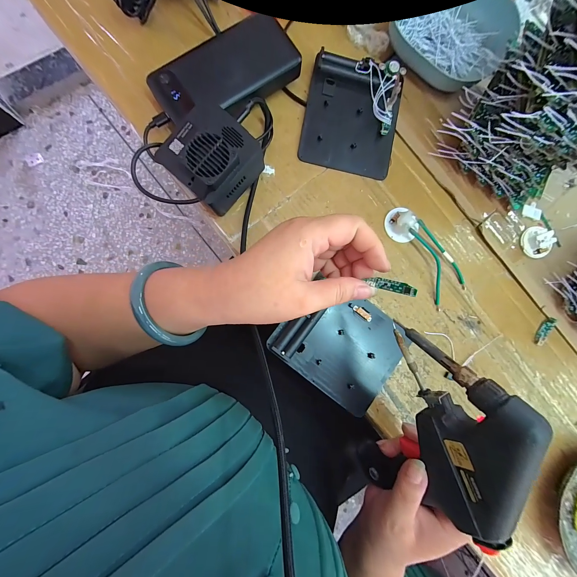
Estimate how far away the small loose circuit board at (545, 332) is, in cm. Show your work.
Edge pixels: (553, 318), (534, 343)
Actual size ≈ 4.0 cm
Apparent size = √((553 - 534)² + (343 - 318)²) = 31 px
Focal length ≈ 250 px
Distance from the camera = focal length · actual size / apparent size = 250 · 4.0 / 31 = 32.3 cm
